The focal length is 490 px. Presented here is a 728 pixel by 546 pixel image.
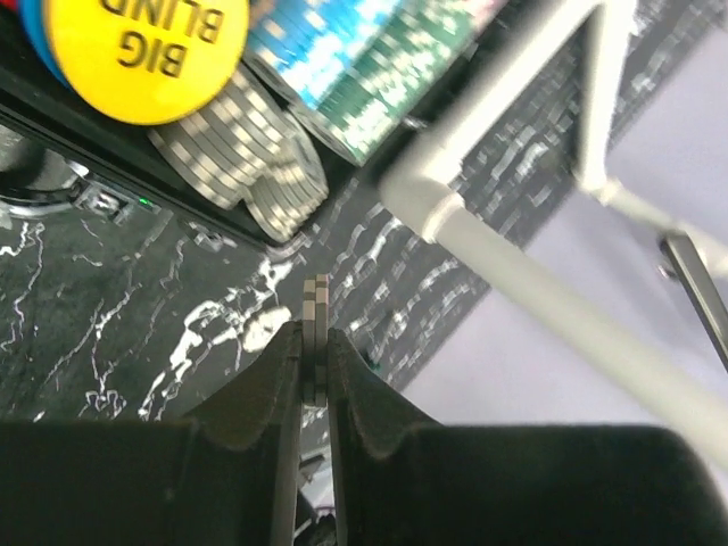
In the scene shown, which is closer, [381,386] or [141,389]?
[381,386]

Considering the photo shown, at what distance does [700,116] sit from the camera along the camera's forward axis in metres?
0.677

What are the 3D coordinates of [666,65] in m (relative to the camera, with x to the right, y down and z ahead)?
(0.353, -0.244, 0.607)

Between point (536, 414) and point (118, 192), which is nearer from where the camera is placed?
point (118, 192)

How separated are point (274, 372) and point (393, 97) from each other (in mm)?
125

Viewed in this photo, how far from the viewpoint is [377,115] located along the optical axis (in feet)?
0.612

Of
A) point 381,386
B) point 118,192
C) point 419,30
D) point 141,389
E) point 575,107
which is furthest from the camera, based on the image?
point 575,107

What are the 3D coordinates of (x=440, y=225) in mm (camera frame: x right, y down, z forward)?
(44, -27, 290)

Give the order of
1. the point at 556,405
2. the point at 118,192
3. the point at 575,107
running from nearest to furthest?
the point at 118,192 → the point at 575,107 → the point at 556,405

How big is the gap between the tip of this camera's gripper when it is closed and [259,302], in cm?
16.4

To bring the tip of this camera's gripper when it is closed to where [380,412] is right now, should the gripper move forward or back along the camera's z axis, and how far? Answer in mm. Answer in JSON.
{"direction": "back", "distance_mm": 65}

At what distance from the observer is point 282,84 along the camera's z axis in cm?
15.3

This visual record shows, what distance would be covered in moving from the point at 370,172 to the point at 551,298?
0.124 meters

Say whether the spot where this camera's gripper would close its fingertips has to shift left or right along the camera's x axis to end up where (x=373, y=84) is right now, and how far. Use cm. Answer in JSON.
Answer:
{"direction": "right", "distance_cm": 1.9}

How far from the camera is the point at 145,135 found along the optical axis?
0.141 meters

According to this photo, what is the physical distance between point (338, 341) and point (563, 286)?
0.578ft

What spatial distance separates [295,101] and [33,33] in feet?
0.260

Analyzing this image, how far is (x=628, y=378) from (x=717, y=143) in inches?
22.58

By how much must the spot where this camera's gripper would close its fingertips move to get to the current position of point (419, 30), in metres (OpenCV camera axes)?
(0.035, -0.107, 0.031)

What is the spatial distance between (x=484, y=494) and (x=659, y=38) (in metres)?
0.629

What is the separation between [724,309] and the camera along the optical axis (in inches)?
21.80

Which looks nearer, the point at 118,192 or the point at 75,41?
the point at 75,41

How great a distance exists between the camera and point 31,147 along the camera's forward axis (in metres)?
0.146

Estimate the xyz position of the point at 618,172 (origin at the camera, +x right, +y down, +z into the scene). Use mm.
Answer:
(350, -139, 711)

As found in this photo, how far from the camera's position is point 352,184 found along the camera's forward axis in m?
0.295

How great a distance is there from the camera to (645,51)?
525mm

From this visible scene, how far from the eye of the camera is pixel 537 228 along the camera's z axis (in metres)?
0.684
